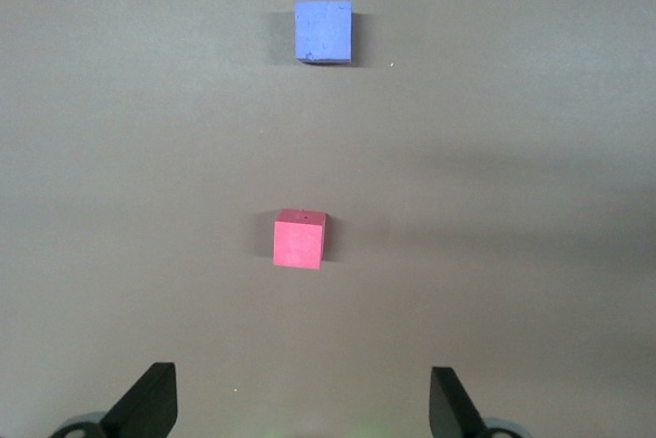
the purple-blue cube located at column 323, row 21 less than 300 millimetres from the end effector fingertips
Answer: no
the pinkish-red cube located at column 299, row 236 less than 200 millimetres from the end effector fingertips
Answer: no
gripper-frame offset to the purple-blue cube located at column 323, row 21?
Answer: 2 millimetres right, then 258 millimetres up, then 326 millimetres forward
